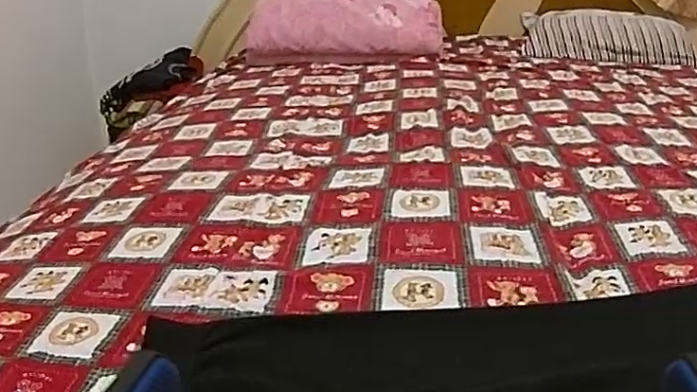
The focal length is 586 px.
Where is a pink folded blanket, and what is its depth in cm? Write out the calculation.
Pixel: (345, 16)
Edge pixels: (247, 23), (439, 6)
Apparent size = sqrt((439 - 247)^2 + (23 - 6)^2) = 193 px
Real size ≈ 52.4 cm
Depth = focal length * real size / apparent size = 586 * 52.4 / 193 = 159.1 cm
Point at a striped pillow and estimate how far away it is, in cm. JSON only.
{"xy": [611, 37], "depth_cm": 152.3}
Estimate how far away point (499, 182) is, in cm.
74.6
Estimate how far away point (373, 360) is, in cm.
42.3
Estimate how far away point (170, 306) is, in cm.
50.2
